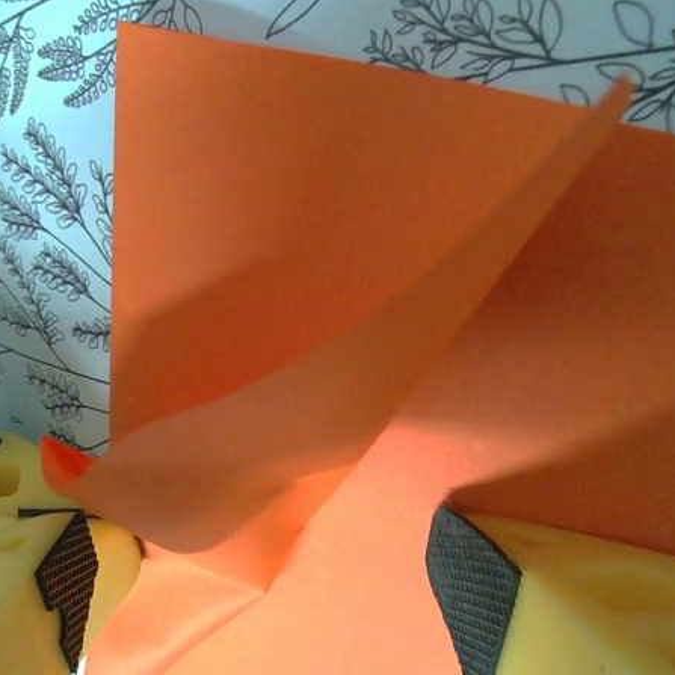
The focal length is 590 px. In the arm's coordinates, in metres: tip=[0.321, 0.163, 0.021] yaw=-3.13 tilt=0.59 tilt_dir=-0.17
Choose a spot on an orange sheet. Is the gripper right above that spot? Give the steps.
Orange sheet: at (323, 213)
Spot straight below the gripper: (300, 507)
Offset right in the picture: about 0.003 m
Offset up in the picture: about 0.050 m
Picture right, in the arm's axes = (cos(yaw), sin(yaw)) = (cos(-3.13), sin(-3.13)) = (-1.000, -0.012)
Picture up, in the arm's axes = (-sin(yaw), cos(yaw)) = (0.012, -1.000)
Move = offset right * picture right + offset up * picture up = 0.003 * (-1.000, -0.012) + 0.050 * (0.012, -1.000) = (-0.002, -0.050) m
Goal = tip + move = (0.321, 0.163) + (-0.002, -0.050) = (0.319, 0.113) m
Length of the move = sqrt((-0.002)^2 + (-0.050)^2) = 0.050 m
Lined up (within 0.02 m)? 0.050 >= 0.02, so no
